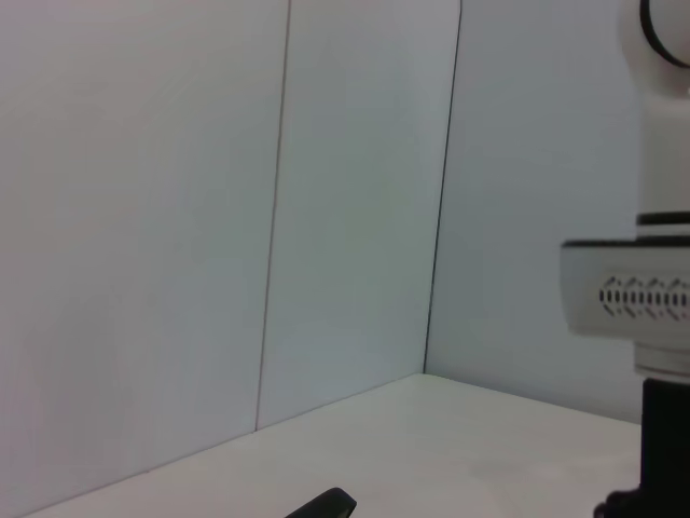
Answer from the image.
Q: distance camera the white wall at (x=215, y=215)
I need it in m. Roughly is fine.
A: 0.57 m
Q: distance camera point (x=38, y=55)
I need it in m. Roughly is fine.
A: 0.42 m
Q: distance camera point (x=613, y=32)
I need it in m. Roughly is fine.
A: 0.84 m
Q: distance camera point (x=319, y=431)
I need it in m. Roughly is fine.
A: 0.69 m
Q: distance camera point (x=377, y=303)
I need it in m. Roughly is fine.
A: 0.83 m
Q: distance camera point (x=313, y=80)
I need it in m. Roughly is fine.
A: 0.67 m
